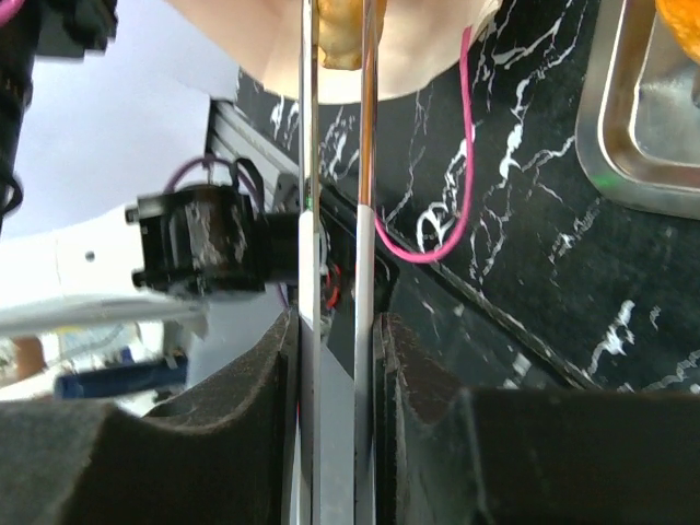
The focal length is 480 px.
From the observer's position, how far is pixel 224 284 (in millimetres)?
329

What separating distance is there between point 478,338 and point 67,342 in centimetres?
81.4

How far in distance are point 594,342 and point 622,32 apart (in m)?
0.140

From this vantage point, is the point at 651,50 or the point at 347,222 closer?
the point at 651,50

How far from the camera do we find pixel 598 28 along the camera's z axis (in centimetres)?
20.5

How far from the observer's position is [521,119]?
0.253 m

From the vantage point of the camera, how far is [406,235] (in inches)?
13.20

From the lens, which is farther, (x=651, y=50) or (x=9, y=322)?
(x=9, y=322)

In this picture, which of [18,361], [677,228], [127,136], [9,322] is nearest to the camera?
[677,228]

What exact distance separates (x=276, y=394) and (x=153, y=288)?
262 mm

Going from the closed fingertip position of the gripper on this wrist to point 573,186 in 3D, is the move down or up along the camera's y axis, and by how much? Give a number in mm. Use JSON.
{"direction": "up", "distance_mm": 56}

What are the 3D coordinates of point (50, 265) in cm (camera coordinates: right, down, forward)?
(-20.6, 0.2, 33.2)

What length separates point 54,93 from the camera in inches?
21.15

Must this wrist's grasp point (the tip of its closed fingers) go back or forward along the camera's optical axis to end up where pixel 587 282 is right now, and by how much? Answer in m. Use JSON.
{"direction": "forward", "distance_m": 0.076}

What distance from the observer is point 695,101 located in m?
0.184

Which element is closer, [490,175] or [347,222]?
[490,175]

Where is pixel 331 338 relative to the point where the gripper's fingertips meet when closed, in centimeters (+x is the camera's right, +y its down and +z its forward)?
(-1.3, 4.9, 27.4)

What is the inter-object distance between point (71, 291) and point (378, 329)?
285 mm

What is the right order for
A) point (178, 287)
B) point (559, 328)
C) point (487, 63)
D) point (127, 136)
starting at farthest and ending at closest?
point (127, 136) > point (178, 287) > point (487, 63) > point (559, 328)

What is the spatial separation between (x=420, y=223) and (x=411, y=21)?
12.9 cm

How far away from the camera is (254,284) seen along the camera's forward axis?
0.350 meters

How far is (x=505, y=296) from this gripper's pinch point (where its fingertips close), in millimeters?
148

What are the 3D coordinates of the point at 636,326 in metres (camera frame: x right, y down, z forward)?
(0.129, 0.029, 0.207)

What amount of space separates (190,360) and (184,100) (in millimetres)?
422

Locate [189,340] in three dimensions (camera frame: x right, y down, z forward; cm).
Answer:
(-26.6, 13.0, 79.7)

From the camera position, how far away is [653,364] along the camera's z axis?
201 mm

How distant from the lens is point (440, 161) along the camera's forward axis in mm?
303
